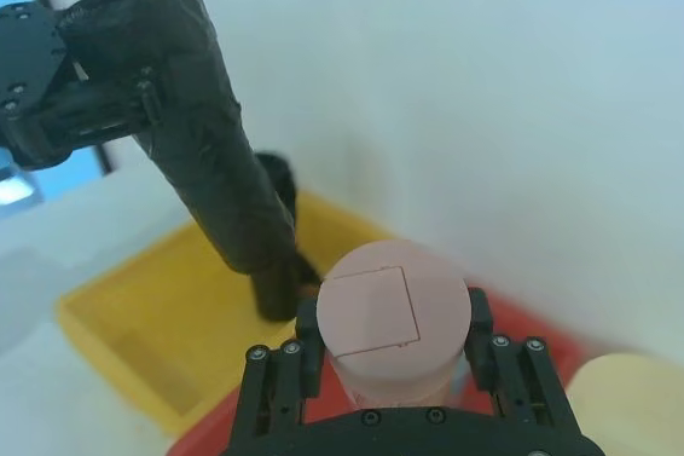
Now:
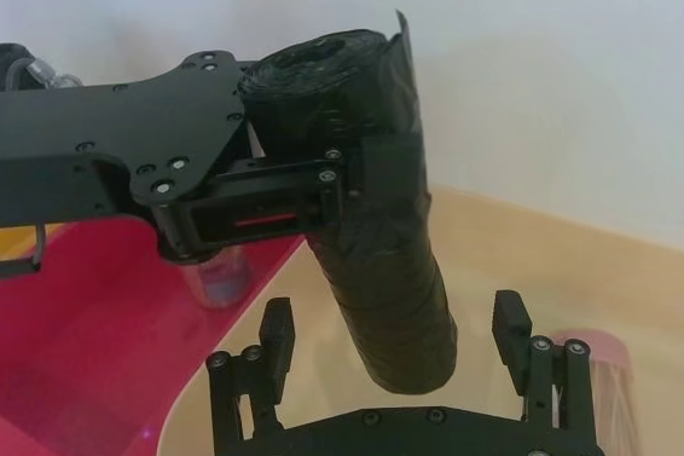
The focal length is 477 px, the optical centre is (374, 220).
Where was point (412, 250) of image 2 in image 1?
moved
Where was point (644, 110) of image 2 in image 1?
out of view
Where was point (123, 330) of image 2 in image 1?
hidden
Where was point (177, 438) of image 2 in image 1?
out of view
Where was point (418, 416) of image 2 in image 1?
on the gripper
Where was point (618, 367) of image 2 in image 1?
out of view
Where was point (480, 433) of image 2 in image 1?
on the gripper
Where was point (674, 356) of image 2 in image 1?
out of view
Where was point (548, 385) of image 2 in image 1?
on the gripper
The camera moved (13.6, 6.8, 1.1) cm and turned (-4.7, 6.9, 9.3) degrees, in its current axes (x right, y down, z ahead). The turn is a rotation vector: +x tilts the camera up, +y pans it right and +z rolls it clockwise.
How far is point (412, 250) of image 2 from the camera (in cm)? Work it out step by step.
Match in image 1: it moved, so can't triangulate
Estimated depth ≈ 16.1 cm
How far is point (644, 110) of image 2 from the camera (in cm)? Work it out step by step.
Match in image 1: out of view, so can't triangulate
Estimated depth ≈ 24.6 cm
